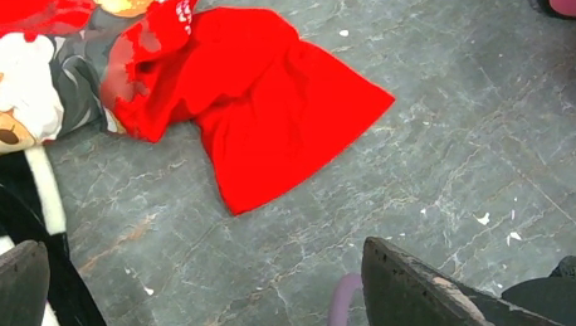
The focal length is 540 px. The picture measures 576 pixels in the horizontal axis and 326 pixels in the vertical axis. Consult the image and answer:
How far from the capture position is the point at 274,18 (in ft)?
1.655

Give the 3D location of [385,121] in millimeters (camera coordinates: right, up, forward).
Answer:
(80, 35, 480)

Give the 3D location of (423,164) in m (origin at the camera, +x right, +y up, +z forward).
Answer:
(0.108, -0.002, 0.465)

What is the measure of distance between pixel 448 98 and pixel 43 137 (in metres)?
0.341

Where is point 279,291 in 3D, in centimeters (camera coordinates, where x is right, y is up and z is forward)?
(-0.7, -9.9, 41.7)

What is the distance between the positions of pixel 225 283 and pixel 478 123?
249 mm

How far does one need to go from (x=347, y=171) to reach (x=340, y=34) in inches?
5.34

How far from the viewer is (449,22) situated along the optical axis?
523 millimetres

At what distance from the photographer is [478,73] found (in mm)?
502

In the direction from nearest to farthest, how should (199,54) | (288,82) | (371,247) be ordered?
1. (371,247)
2. (199,54)
3. (288,82)

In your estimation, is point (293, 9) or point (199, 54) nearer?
point (199, 54)

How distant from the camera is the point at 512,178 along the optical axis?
1.522 ft

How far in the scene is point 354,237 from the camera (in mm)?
437

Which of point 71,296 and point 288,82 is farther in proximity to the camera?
point 288,82

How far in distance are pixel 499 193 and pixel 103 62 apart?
322 mm

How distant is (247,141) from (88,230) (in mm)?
151

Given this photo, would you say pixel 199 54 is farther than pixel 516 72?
No

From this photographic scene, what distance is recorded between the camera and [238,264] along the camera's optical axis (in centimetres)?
42.3

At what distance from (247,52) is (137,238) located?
7.14 inches

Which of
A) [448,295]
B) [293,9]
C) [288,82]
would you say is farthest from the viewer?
[293,9]

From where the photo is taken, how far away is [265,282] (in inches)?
16.50

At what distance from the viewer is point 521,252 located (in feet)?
1.440

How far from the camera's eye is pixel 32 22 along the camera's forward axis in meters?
0.448
